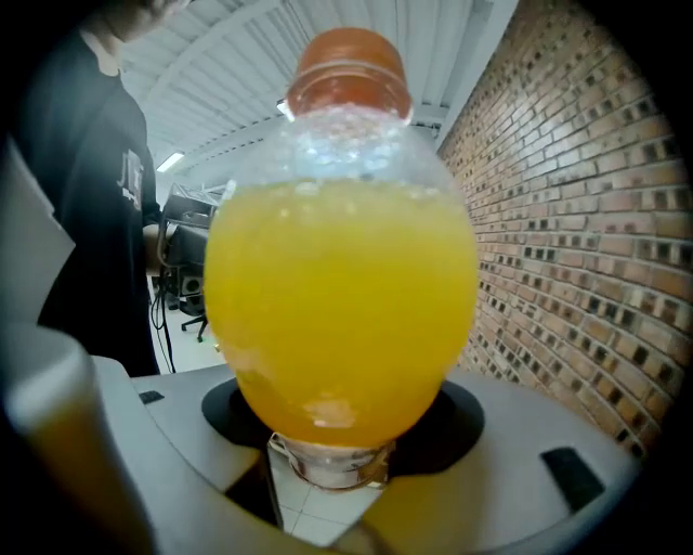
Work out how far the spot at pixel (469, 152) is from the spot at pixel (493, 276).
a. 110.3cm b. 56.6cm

a

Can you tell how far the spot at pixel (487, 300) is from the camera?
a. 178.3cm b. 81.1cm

b

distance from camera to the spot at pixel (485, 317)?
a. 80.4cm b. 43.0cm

a

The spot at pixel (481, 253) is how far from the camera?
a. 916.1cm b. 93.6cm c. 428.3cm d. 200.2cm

b

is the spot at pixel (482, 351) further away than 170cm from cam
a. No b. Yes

a

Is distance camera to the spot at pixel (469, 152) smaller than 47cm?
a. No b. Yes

a

